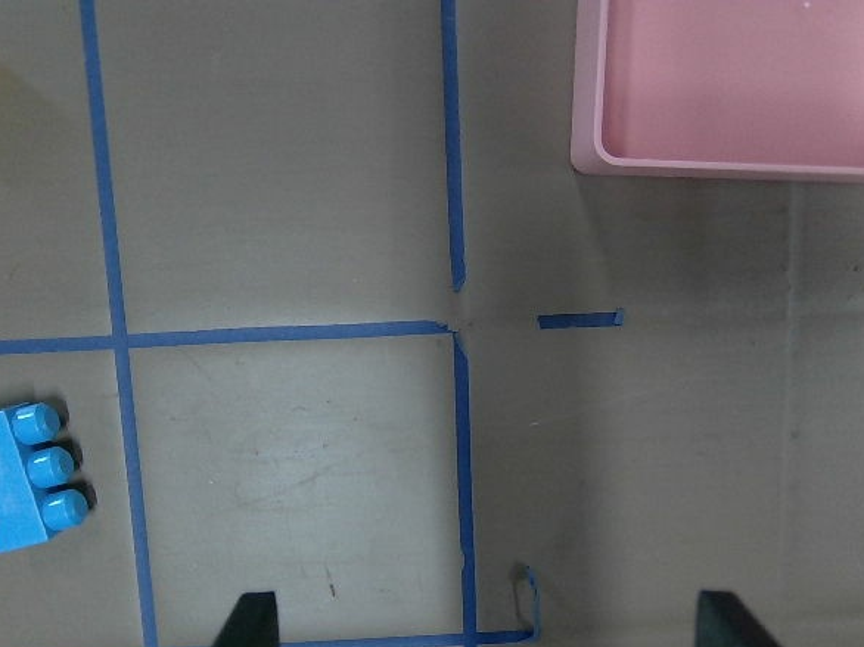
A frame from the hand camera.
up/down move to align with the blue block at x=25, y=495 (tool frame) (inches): down 2.9
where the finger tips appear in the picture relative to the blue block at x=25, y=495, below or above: below
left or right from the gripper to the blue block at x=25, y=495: left
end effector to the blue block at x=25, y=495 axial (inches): 11.8
